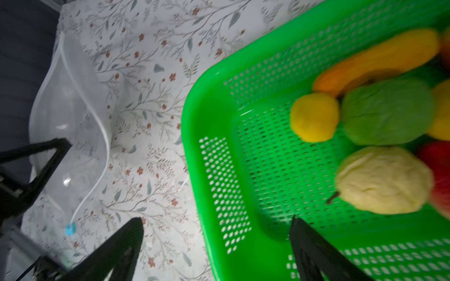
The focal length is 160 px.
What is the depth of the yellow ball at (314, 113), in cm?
18.0
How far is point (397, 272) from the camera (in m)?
0.153
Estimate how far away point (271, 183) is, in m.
0.242
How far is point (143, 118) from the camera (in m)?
0.351
